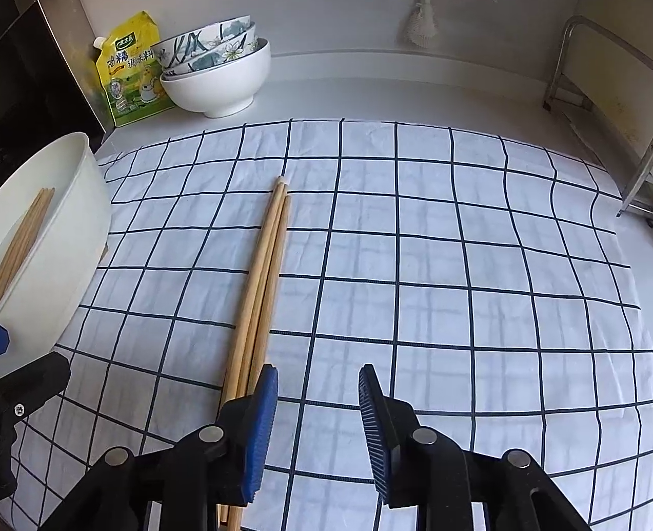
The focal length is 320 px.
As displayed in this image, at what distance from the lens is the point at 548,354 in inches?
6.06

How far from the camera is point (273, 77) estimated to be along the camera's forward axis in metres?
0.384

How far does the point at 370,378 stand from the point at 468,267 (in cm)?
12.5

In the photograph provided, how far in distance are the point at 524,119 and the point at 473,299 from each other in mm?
293

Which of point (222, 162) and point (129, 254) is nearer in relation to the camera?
point (129, 254)

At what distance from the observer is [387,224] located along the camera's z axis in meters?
0.219

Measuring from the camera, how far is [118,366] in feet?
0.565

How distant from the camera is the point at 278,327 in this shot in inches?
7.14

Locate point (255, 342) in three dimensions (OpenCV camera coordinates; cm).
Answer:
(-4.1, 4.4, 17.4)

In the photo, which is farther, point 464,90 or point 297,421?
point 464,90

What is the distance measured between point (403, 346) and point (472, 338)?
4.3 centimetres

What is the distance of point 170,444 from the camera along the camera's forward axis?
143 mm

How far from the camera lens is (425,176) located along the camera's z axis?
0.791ft

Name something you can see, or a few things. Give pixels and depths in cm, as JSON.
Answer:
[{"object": "checked cloth", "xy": [444, 260], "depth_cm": 19.9}]

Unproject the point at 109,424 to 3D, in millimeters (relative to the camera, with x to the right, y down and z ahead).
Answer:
(-142, 99, 149)

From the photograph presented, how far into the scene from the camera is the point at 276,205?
227 millimetres

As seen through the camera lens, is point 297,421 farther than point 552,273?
No

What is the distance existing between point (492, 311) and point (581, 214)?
15.2 centimetres
